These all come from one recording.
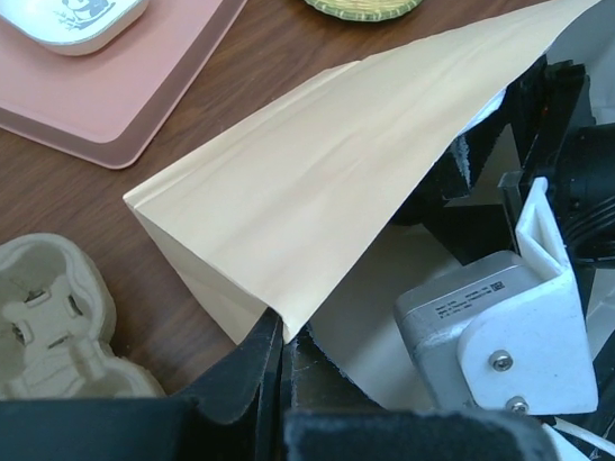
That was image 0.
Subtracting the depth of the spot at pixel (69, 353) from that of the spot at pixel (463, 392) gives -178 millimeters.
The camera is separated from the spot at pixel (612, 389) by 379 millimeters.
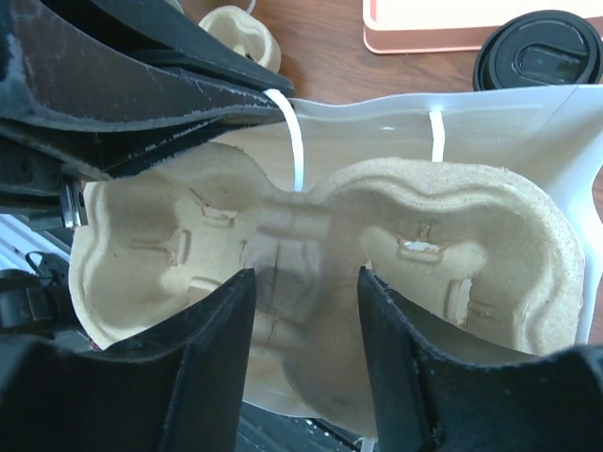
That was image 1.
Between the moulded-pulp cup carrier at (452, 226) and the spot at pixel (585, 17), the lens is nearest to the moulded-pulp cup carrier at (452, 226).
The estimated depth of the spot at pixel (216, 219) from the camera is 167 millimeters.
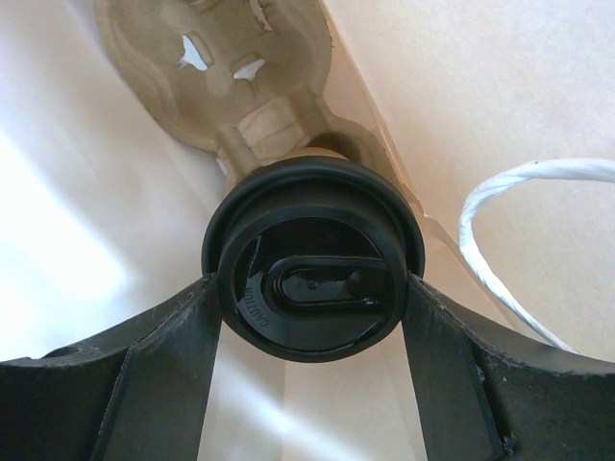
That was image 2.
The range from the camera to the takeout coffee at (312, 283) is 132 millimeters.
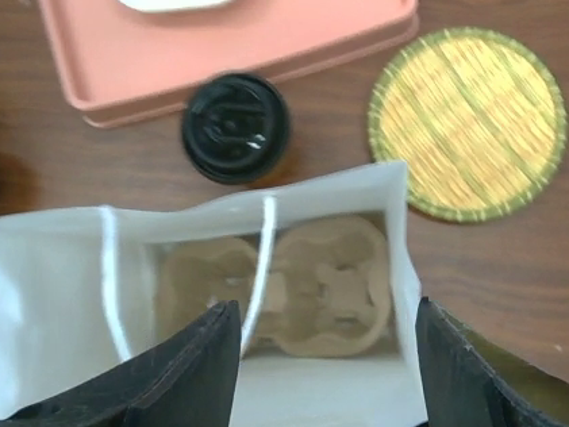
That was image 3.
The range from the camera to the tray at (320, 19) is 516 millimeters.
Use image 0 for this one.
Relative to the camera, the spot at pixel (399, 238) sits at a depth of 390 millimeters.
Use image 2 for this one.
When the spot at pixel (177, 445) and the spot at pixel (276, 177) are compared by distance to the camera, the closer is the spot at pixel (177, 445).
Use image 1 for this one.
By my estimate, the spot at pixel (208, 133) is 151 millimeters from the camera.
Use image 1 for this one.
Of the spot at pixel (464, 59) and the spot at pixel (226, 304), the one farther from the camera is the spot at pixel (464, 59).
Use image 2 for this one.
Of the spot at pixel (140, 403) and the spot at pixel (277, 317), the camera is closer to the spot at pixel (140, 403).
